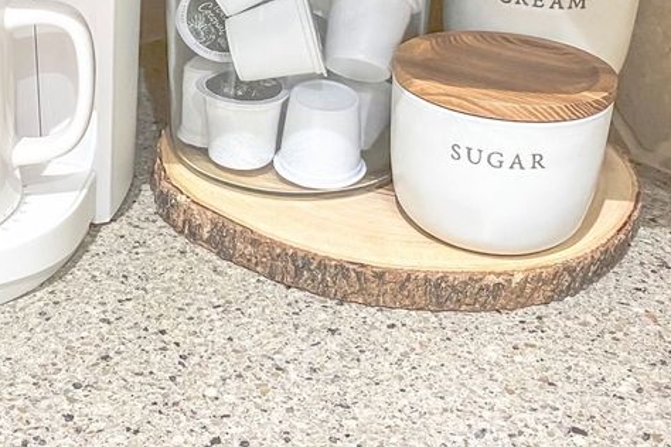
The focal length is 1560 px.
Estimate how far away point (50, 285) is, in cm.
78.3
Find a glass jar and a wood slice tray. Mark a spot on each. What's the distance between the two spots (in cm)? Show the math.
Glass jar: pixel (292, 6), depth ≈ 79.7 cm
Wood slice tray: pixel (388, 241), depth ≈ 77.5 cm
Offset in the image plane ≈ 12.6 cm
Depth offset = 79.7 − 77.5 = 2.2 cm
Straight-line distance = √(offset in the image plane² + depth offset²) = √(12.6² + 2.2²) = 12.8 cm
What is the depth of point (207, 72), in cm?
83.7
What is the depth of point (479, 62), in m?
0.772
